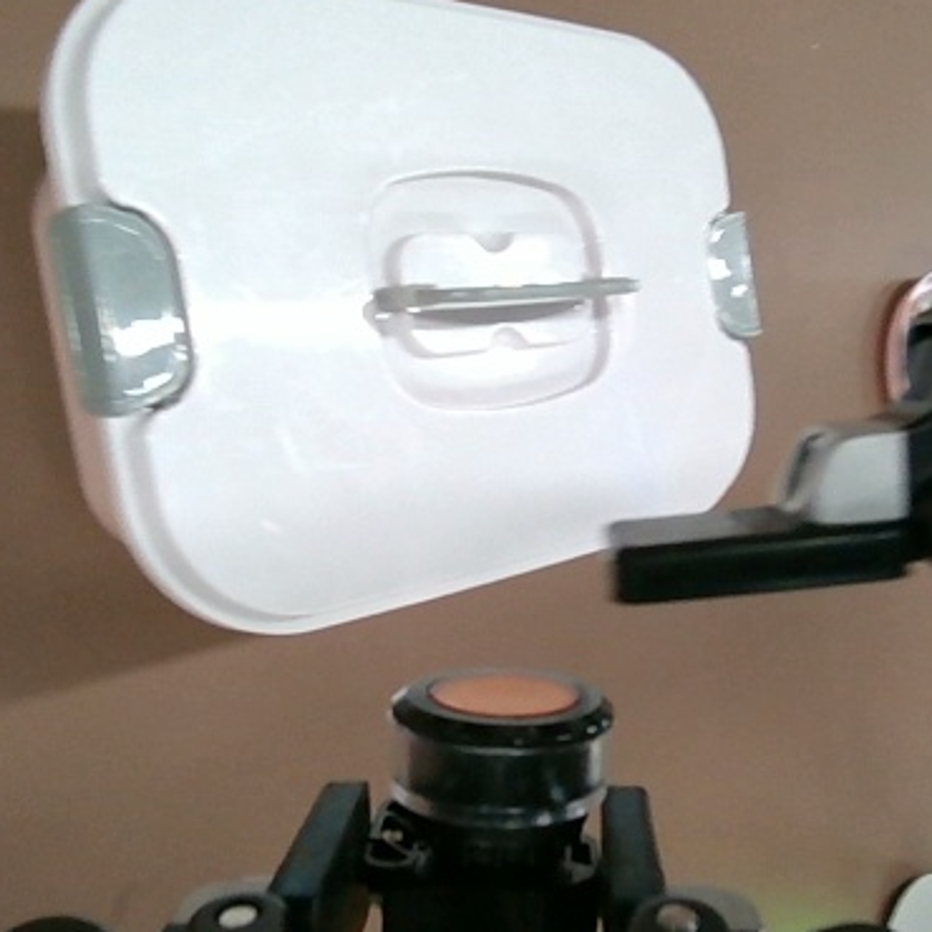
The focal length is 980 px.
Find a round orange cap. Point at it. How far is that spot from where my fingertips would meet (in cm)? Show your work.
Where the fingertips would meet: at (480, 873), depth ≈ 16.4 cm
Round orange cap: at (500, 701), depth ≈ 14.3 cm
Ahead = object depth - fingertip depth = 14.3 - 16.4 = -2.1 cm
Right of the fingertips ≈ 0.4 cm
Down from the fingertips ≈ -3.3 cm
Straight-line distance = sqrt(ahead^2 + right^2 + down^2) = sqrt((-2.1)^2 + 0.4^2 + (-3.3)^2) = 3.9 cm
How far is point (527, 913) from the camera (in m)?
0.131
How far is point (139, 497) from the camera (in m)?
0.317
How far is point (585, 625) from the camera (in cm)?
64.4
